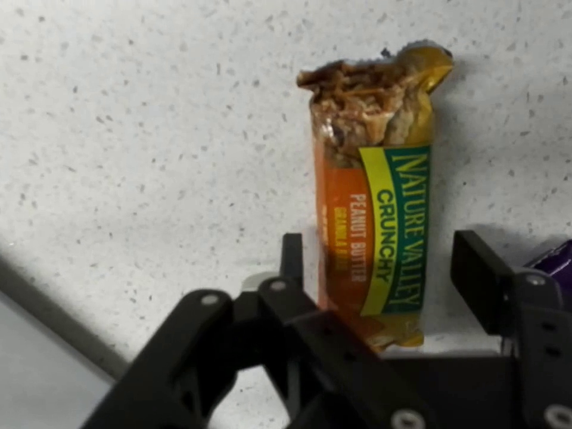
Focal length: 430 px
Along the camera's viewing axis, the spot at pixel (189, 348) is 3.8 in out.
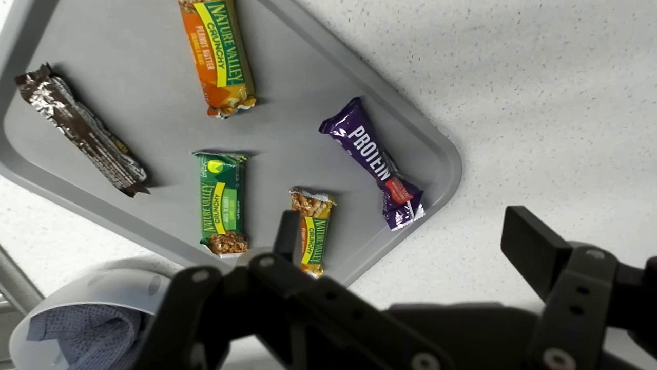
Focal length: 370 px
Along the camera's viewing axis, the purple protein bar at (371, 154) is 14.2 in out.
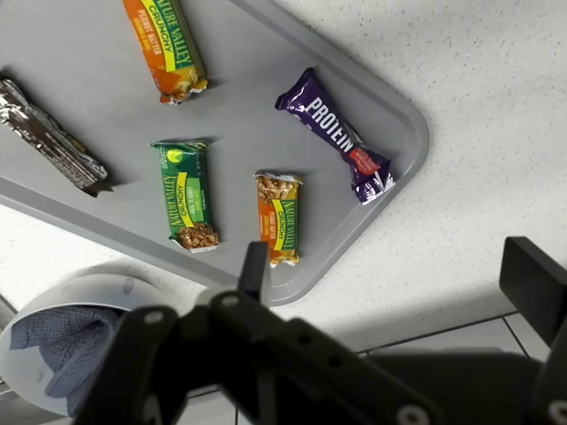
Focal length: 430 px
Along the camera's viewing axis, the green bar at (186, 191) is 17.2 in out.
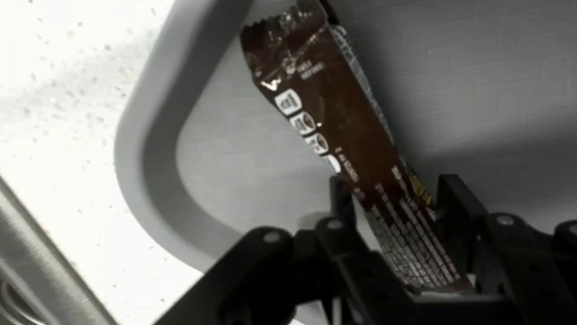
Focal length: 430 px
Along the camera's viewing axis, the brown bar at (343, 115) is 5.4 in out.
